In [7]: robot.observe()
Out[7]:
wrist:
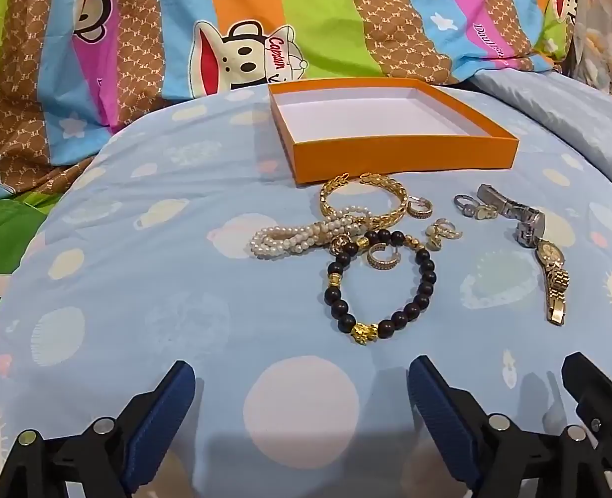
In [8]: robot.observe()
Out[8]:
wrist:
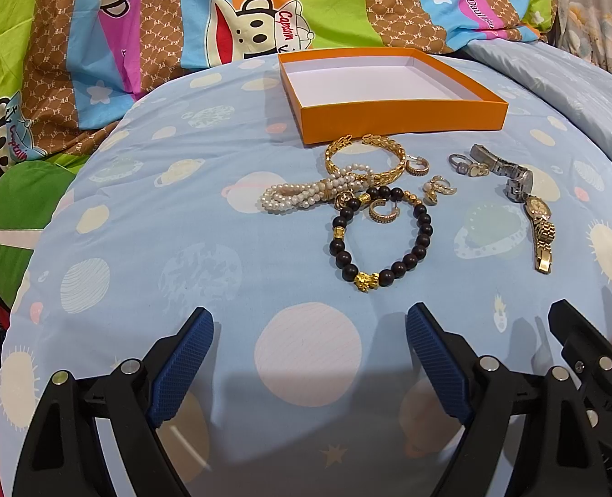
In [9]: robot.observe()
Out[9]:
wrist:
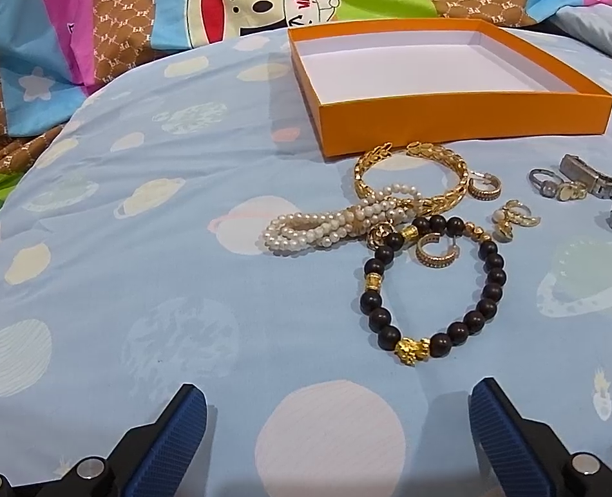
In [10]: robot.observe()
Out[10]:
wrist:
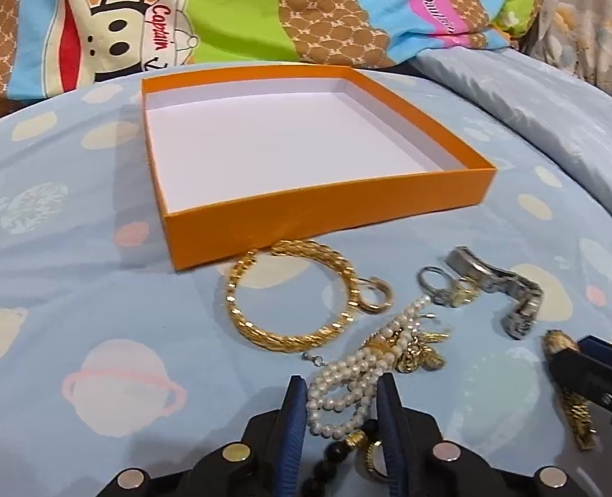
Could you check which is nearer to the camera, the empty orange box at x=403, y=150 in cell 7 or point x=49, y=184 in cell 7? The closer one is the empty orange box at x=403, y=150 in cell 7.
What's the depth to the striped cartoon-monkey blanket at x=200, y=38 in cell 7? The striped cartoon-monkey blanket at x=200, y=38 in cell 7 sits about 442 millimeters away.
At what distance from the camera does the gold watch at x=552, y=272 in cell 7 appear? Looks like 143 millimeters.
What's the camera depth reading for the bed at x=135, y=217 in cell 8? Roughly 180 millimeters from the viewpoint.
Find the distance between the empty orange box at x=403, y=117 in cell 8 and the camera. Approximately 199 millimeters.
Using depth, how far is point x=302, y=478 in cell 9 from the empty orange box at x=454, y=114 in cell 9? About 197 millimeters apart.
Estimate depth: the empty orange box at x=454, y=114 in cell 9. 205 millimeters or so.
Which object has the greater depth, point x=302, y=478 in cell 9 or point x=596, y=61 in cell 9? It would be point x=596, y=61 in cell 9.
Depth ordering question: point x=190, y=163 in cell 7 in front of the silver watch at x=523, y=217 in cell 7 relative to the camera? Nope.
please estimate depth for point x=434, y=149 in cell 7 Point x=434, y=149 in cell 7 sits about 216 millimeters away.
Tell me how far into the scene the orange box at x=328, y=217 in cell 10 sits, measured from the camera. Roughly 177 millimeters.
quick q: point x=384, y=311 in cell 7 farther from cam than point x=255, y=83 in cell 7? Nope.
